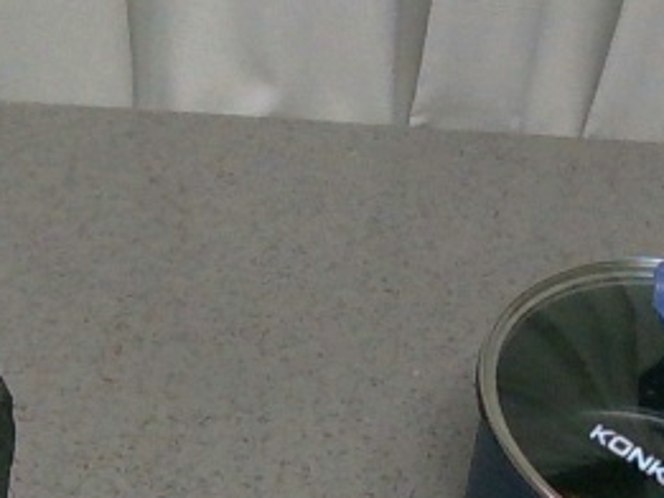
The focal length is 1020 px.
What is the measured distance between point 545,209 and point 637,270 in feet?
0.667

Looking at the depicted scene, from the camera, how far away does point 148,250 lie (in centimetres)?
58.1

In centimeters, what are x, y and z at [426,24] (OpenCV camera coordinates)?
(6.3, -15.1, 67.5)

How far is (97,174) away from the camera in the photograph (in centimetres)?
64.4

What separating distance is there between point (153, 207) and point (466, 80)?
23.2cm

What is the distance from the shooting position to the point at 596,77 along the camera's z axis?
0.702 metres

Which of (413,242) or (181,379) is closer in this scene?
(181,379)

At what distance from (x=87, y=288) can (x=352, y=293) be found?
143mm

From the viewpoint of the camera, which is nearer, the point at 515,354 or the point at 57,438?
the point at 515,354

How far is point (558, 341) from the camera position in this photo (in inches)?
16.30

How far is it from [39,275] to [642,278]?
0.316m

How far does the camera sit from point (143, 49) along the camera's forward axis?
2.299ft

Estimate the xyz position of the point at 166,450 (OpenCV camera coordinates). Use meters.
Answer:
(-0.074, 0.090, 0.458)

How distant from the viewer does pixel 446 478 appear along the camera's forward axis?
0.455 metres

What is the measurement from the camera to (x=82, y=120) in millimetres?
697

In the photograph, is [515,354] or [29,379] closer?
[515,354]

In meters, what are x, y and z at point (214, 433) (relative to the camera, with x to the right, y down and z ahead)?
(-0.054, 0.084, 0.469)

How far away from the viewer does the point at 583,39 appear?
2.255ft

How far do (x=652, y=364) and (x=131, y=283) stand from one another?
0.923 ft

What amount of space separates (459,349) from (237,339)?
0.114 m

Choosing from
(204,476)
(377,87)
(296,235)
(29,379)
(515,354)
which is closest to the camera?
(515,354)

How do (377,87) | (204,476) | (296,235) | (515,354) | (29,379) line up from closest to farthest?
(515,354), (204,476), (29,379), (296,235), (377,87)

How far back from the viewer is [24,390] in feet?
1.585
